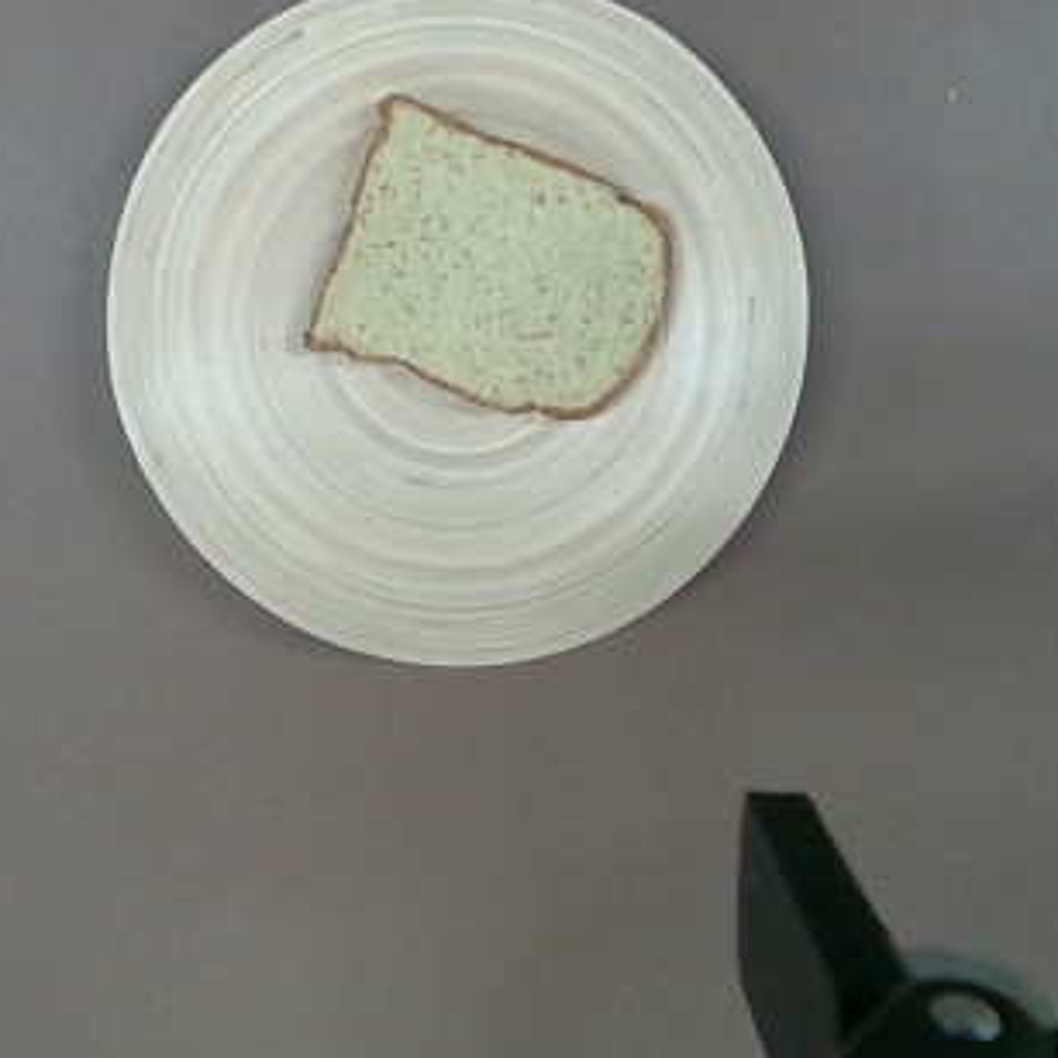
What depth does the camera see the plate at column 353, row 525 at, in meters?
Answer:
about 0.602 m
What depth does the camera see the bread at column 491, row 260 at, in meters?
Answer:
about 0.579 m
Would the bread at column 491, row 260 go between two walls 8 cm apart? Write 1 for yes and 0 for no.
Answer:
0
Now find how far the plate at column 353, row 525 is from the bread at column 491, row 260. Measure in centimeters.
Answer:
about 13.4 cm
